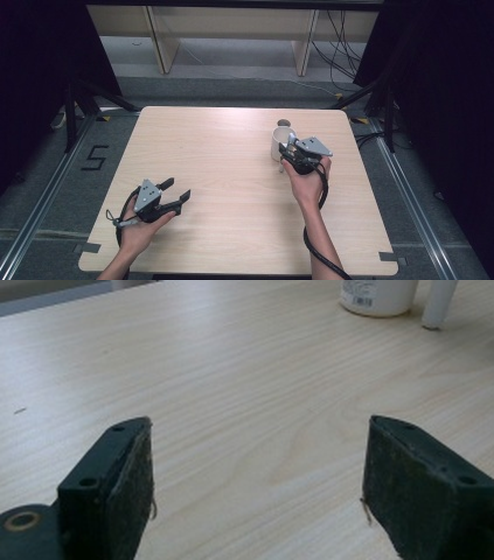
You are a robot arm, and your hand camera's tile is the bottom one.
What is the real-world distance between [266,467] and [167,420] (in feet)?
0.235

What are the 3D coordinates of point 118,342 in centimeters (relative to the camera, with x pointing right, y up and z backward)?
(-11.1, 6.7, -32.4)

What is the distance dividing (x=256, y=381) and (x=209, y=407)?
4.4 cm

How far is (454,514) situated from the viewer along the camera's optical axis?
0.070 meters

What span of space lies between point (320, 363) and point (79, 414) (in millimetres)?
176

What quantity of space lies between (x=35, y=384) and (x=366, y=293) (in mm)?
291

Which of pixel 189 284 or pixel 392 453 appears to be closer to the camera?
pixel 392 453

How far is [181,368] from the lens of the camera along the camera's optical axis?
28.6cm

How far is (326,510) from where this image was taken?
0.179 m

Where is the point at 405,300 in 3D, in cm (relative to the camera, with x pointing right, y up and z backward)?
(14.7, 11.1, -35.8)

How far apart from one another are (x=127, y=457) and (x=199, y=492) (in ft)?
0.357

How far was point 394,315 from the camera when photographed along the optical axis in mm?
371

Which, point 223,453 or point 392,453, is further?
point 223,453

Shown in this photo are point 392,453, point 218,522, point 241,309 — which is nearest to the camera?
point 392,453

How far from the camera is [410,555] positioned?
0.083 m

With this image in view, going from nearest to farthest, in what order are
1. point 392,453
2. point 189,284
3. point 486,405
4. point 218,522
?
1. point 392,453
2. point 218,522
3. point 486,405
4. point 189,284

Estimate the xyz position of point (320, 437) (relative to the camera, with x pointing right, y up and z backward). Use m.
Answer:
(0.042, -0.010, -0.221)

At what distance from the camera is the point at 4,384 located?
267mm

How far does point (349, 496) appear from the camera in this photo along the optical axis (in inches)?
7.33

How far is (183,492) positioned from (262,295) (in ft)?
0.978

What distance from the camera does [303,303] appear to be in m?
0.401

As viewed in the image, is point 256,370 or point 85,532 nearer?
point 85,532

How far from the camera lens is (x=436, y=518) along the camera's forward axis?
7.3 cm
